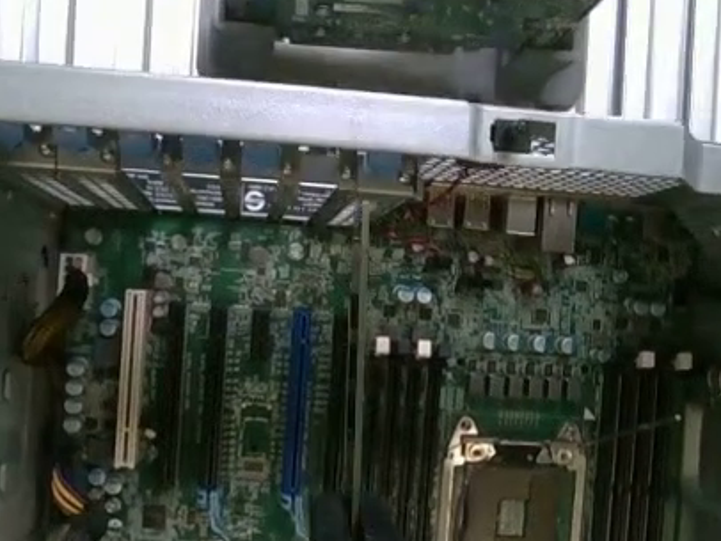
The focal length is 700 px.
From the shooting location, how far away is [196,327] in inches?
13.48

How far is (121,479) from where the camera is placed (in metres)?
0.332

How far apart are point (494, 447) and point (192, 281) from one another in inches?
6.98

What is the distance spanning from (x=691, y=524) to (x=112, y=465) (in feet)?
0.992

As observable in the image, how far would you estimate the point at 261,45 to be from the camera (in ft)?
1.206

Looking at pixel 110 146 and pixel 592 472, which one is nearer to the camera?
pixel 110 146

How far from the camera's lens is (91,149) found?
22.9cm

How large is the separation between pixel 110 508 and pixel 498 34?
297 mm

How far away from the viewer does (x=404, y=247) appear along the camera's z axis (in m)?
0.362

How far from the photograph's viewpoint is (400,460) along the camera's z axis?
35.5 cm

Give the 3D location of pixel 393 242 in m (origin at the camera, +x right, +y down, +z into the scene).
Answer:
(0.016, -0.014, 0.361)

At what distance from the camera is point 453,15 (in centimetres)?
33.0

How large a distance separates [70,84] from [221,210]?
137 mm

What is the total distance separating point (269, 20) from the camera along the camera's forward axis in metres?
0.337

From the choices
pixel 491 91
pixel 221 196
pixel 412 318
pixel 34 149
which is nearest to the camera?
pixel 34 149

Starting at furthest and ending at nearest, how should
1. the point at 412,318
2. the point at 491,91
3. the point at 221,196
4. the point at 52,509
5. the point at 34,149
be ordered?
1. the point at 491,91
2. the point at 412,318
3. the point at 52,509
4. the point at 221,196
5. the point at 34,149

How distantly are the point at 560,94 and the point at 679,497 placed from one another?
226 mm

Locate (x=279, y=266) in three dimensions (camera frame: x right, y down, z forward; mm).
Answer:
(-41, -2, 352)

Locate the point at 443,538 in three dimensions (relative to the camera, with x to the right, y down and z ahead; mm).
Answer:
(43, 139, 358)

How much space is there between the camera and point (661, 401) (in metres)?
0.378

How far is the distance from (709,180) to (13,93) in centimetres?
21.7

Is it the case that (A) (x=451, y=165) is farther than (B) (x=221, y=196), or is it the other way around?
(B) (x=221, y=196)

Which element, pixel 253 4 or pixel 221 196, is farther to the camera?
pixel 253 4
